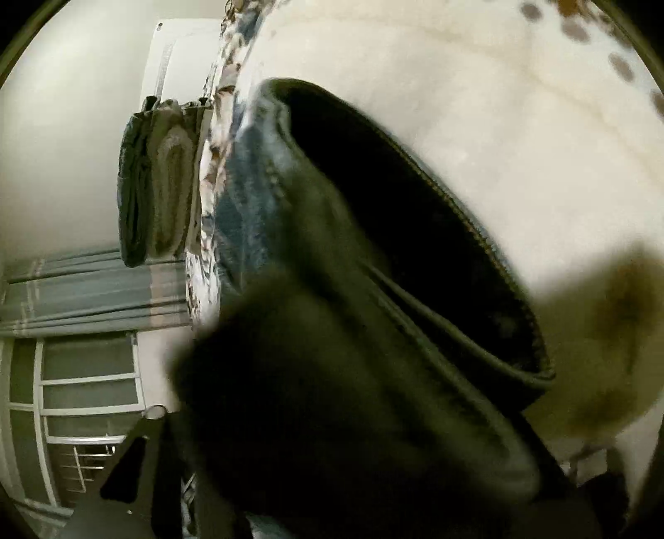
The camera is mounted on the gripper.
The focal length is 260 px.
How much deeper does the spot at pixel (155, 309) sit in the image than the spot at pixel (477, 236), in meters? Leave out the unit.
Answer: 1.75
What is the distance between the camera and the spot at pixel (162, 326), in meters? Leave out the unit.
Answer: 1.77
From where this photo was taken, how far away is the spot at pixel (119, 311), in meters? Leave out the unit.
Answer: 1.64
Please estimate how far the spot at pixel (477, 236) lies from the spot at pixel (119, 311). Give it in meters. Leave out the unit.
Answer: 2.46
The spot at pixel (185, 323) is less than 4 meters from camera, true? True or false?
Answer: true
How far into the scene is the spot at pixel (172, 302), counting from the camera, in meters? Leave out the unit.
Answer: 1.94
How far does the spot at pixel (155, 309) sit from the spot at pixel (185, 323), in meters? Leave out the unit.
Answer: 0.32
